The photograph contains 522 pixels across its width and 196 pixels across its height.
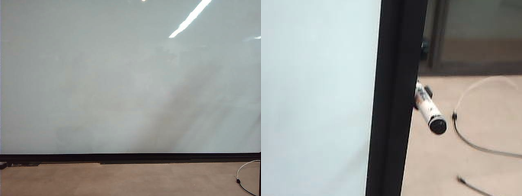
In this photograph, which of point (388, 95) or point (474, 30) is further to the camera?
point (474, 30)

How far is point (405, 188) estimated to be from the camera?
4.525ft

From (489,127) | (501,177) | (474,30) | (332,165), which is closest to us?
(332,165)

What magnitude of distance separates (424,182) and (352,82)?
1.161m

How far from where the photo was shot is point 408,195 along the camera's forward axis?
134.7 cm

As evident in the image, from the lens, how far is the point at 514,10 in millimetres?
2129

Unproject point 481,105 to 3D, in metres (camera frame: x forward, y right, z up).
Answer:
(2.005, 0.531, -0.047)

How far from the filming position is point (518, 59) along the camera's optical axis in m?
2.352

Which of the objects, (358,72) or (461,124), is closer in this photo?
(358,72)

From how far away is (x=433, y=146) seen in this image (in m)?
1.628

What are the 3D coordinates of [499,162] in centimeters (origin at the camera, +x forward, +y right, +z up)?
(154.9, 48.9, -29.6)

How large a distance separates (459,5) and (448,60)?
36.9cm

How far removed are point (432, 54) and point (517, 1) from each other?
645mm

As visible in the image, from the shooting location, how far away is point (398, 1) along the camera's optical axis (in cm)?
28.3

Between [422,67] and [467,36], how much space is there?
352 millimetres

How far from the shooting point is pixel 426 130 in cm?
173.0

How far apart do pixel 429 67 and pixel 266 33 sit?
1.964 meters

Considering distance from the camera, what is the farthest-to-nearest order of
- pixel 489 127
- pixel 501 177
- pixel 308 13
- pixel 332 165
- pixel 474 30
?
pixel 474 30 → pixel 489 127 → pixel 501 177 → pixel 332 165 → pixel 308 13

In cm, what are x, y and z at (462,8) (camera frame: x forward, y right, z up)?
(205.0, 43.1, 54.3)

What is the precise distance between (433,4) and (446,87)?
0.519 m

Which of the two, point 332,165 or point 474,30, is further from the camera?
point 474,30

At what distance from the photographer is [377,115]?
342 millimetres

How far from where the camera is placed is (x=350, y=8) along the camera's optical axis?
28.6 cm
